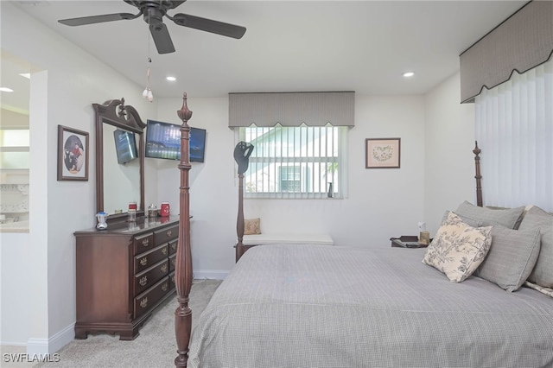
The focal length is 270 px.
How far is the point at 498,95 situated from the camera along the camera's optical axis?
244cm

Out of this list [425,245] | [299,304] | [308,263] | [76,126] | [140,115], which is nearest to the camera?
[299,304]

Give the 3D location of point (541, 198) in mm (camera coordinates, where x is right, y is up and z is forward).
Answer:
(1965, -106, 2010)

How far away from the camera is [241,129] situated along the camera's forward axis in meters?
4.09

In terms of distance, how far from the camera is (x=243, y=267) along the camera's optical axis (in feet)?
6.56

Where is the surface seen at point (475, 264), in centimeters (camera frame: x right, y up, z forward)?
(123, -50, 167)

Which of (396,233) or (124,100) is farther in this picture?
(396,233)

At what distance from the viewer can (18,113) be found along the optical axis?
13.5 feet

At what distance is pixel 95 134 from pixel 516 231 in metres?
3.62

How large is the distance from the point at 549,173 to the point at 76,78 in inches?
158

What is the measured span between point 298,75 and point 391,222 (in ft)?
8.08

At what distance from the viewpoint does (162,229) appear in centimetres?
312

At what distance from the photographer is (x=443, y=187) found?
3.43 m

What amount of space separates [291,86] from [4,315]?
3.76 meters

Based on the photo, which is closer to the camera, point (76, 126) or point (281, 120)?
point (76, 126)

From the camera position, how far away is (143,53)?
2719 millimetres

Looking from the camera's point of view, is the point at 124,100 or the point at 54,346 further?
the point at 124,100

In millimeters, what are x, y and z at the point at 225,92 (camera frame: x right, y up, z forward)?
(-736, 1304, 3875)

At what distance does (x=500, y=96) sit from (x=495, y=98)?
0.06 meters

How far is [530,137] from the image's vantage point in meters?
2.11

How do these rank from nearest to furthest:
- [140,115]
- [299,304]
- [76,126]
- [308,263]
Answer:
[299,304], [308,263], [76,126], [140,115]

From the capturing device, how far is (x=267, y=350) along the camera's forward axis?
4.12 ft

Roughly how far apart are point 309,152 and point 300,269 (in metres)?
2.40
